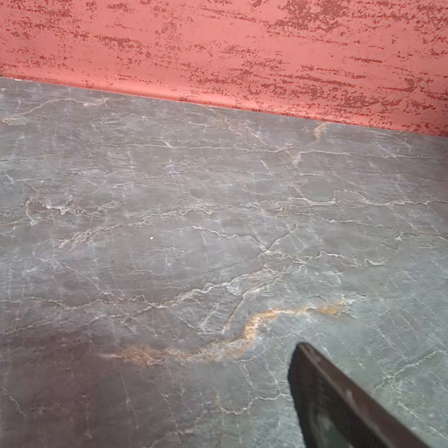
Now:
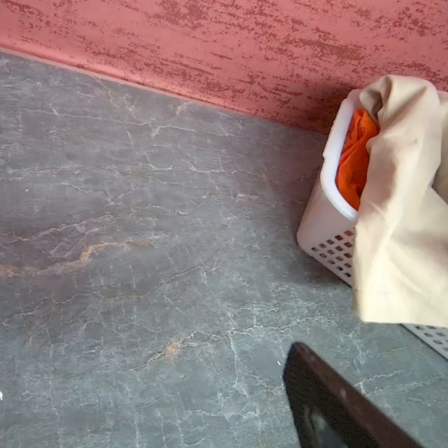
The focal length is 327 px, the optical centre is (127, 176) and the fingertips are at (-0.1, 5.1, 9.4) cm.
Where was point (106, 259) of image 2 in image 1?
[284, 336]
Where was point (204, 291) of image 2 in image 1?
out of view
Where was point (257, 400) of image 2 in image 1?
out of view
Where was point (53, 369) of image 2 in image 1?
out of view
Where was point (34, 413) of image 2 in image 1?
out of view
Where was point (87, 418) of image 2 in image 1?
out of view
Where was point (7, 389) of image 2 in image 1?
out of view
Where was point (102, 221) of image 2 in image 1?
[262, 278]
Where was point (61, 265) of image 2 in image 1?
[220, 347]
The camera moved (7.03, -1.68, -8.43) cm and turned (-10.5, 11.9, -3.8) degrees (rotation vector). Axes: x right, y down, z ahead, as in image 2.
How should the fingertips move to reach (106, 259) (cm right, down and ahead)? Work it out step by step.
In image 1: (284, 336)
Lens distortion: small
Corrected for the turn = (284, 336) rotated by (10.5, -11.9, 3.8) degrees = (192, 266)
Disparity in x = 192 - 106 = 86 px
Pixels from centre = 192 - 127 = 65 px
Depth = (focal length * move right - pixels from centre * move ahead) / disparity = (327 * 7.03 - 65 * (-8.43)) / 86 = (2298.81 - (-547.95)) / 86 = 2846.76 / 86 = 33.1 cm
Right of the camera: about -2.2 cm
Down from the camera: about 7.8 cm
From the fingertips = (right, down, depth) - fingertips = (-2.2, 7.8, 33.1) - (-0.1, 5.1, 9.4) = (-2.1, 2.7, 23.7) cm
Is that point where the fingertips would close? no
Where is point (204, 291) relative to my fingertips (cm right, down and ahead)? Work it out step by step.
In image 1: out of view, so can't triangulate
Depth by eye: about 33.4 cm
Right of the camera: about 7.8 cm
Down from the camera: about 10.9 cm
From the fingertips = (right, down, depth) - fingertips = (7.8, 10.9, 33.4) - (-0.1, 5.1, 9.4) = (7.9, 5.8, 24.0) cm
Is that point where the fingertips would close? no
